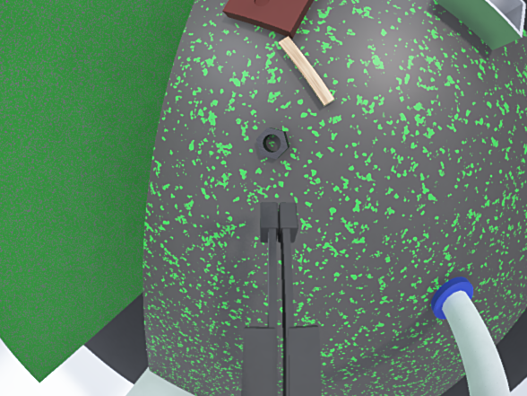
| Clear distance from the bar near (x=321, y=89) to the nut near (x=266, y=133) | 6.4 cm |
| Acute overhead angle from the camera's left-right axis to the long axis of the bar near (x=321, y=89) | 57 degrees |
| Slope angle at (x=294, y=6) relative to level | 0 degrees |
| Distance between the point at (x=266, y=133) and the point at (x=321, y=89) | 9.4 cm |
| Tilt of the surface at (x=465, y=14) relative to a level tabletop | 90 degrees |
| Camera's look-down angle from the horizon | 69 degrees |
